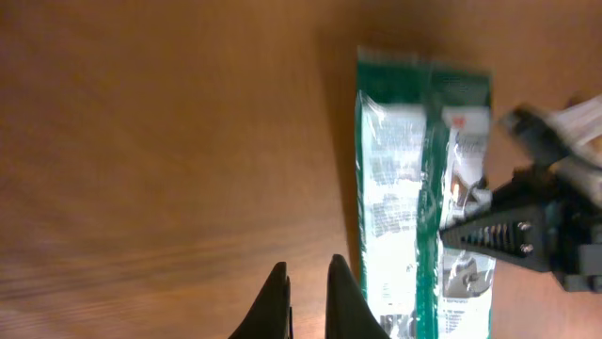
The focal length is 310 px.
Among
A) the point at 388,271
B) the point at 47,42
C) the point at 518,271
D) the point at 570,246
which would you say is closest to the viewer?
the point at 47,42

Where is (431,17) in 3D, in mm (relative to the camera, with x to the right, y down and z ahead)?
(129, -152, 303)

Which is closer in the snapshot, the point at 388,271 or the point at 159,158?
the point at 159,158

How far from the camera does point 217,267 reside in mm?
246

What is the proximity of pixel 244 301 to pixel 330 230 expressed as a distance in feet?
0.315

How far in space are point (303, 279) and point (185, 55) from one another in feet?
0.683

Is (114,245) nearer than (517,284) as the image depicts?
Yes

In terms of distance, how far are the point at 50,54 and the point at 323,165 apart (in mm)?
210

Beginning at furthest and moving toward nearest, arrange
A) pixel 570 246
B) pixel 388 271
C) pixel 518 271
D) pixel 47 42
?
1. pixel 518 271
2. pixel 388 271
3. pixel 570 246
4. pixel 47 42

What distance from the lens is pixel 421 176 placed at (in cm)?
27.1

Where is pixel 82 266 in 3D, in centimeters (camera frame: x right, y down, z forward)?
(-15.4, 6.7, 21.2)

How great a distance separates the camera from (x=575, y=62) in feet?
1.263

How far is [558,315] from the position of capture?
0.410 m

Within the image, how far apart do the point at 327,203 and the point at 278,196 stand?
0.047 metres

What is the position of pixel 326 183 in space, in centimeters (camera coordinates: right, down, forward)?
(2.2, 1.2, 27.5)

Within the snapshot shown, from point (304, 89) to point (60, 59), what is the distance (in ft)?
0.567

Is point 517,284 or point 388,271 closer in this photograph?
point 388,271

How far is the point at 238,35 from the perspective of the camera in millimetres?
239

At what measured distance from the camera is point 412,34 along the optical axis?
0.971 ft

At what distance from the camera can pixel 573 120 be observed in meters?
0.216

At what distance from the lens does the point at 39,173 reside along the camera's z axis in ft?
0.657

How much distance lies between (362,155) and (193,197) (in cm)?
14.1

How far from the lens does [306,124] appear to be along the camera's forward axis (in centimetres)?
26.4
